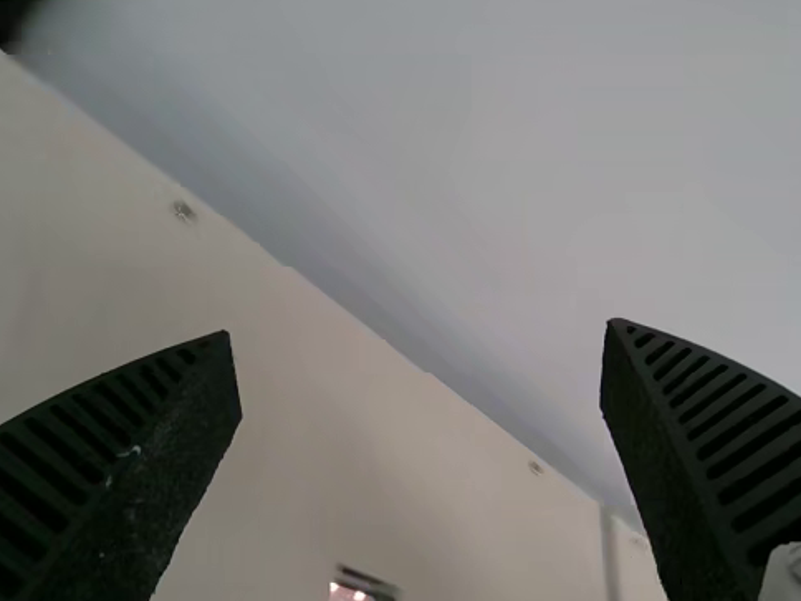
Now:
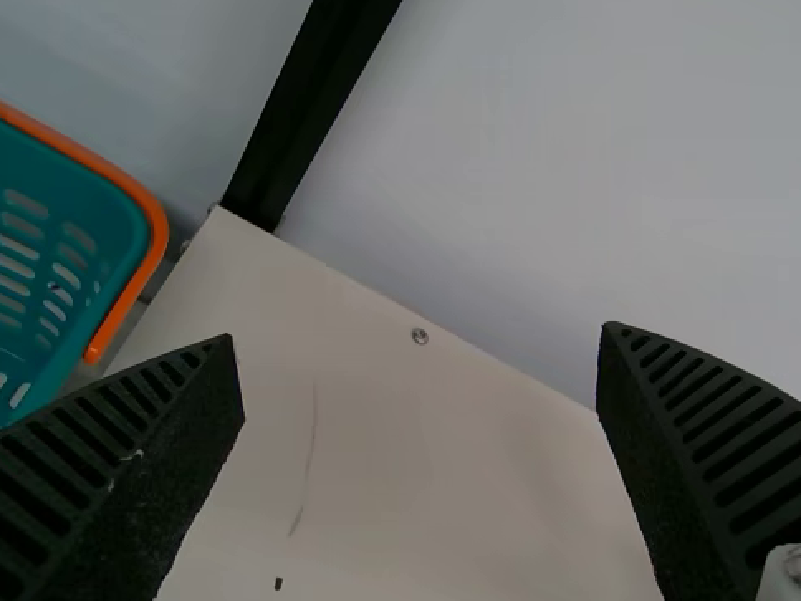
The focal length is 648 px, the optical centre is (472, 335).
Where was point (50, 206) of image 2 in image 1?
out of view
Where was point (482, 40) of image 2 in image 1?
out of view
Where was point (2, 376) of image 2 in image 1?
out of view
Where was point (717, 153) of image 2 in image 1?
[514, 69]
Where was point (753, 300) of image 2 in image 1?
[519, 226]
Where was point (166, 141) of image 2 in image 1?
out of view
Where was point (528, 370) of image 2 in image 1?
[289, 255]
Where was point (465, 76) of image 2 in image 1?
out of view
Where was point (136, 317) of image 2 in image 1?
out of view
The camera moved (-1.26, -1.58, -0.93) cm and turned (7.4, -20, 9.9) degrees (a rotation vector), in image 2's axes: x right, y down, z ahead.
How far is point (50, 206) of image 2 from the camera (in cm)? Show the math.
Same point in image 1: out of view, so can't triangulate
Depth: about 35.9 cm
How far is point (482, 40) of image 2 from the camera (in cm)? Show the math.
Same point in image 1: out of view, so can't triangulate
Depth: about 38.5 cm
